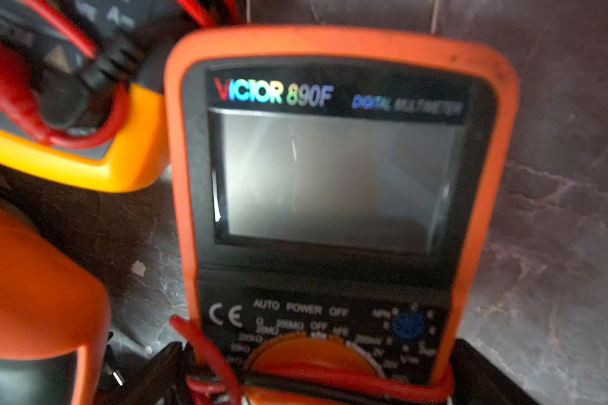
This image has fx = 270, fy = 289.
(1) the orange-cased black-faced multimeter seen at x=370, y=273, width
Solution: 7.7 centimeters
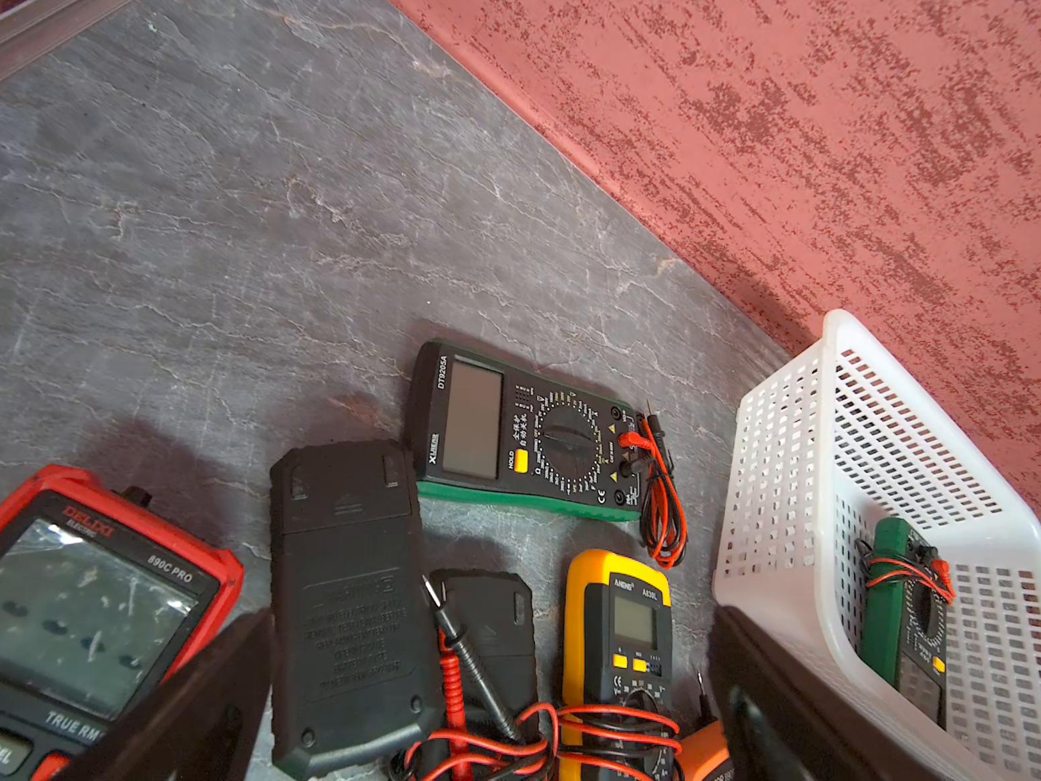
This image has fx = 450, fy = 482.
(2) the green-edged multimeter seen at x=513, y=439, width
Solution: 7.9 centimeters
